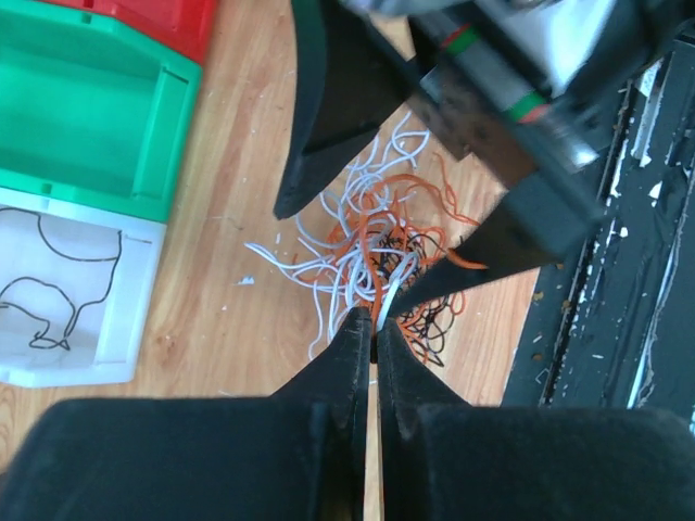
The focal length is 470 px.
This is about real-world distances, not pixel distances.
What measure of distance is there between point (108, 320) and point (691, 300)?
0.45 metres

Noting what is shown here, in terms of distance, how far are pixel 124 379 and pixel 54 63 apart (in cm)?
25.7

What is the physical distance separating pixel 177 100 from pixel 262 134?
67mm

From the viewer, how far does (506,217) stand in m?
0.12

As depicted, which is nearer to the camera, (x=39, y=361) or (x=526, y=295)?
(x=39, y=361)

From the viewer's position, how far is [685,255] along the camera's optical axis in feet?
1.21

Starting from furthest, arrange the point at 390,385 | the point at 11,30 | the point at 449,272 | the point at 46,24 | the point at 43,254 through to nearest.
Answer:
the point at 43,254 → the point at 11,30 → the point at 46,24 → the point at 449,272 → the point at 390,385

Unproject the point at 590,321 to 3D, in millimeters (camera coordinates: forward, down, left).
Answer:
(374, 51, -201)

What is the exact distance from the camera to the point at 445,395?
8.2 cm

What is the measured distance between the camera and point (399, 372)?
95 mm

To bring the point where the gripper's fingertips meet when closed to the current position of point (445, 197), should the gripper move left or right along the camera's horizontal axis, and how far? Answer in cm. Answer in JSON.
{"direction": "right", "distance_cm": 7.2}

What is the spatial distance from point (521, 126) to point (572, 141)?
0.52 inches

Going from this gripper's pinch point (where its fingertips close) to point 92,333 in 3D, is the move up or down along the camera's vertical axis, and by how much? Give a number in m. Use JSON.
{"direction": "down", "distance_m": 0.038}

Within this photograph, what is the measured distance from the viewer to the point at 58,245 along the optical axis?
0.38 metres

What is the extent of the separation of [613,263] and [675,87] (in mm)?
158

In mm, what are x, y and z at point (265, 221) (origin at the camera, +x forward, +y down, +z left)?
(383, -31, 65)

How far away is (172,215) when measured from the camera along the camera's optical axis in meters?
0.39

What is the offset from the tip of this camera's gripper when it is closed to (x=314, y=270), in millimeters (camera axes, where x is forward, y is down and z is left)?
(232, -12, 35)

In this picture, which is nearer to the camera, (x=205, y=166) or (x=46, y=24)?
(x=46, y=24)

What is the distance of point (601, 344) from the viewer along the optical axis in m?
0.37

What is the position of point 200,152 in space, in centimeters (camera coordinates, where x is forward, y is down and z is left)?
(38.5, -8.7, 11.8)

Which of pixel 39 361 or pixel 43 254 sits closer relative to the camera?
pixel 39 361

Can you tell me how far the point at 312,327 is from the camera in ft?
1.25

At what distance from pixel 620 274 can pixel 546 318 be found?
0.233 ft

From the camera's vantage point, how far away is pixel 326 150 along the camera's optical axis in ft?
0.65

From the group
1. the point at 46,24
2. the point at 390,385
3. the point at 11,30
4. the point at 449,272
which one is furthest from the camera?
the point at 11,30

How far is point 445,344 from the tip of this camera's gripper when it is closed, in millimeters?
243
